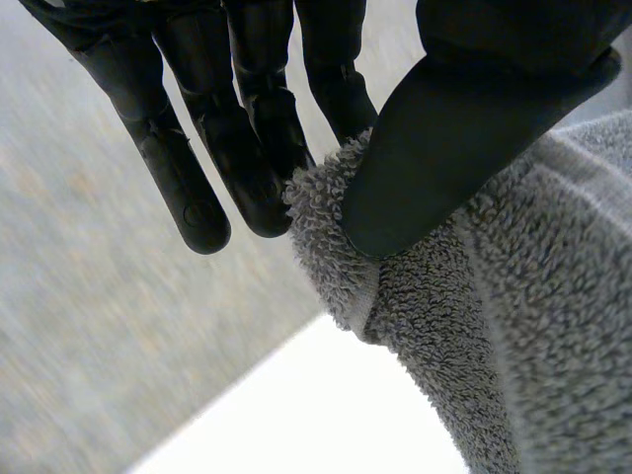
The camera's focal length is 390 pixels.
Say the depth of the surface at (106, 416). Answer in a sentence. The surface at (106, 416) sits about 0.591m away.
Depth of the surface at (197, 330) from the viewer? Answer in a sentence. Its depth is about 0.643m.
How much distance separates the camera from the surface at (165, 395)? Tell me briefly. 0.625m.
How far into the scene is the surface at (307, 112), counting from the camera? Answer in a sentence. The surface at (307, 112) sits about 0.724m away.
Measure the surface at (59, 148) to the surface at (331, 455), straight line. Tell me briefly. Straight line: 0.549m.
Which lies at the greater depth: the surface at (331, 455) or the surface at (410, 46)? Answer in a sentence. The surface at (410, 46) is deeper.
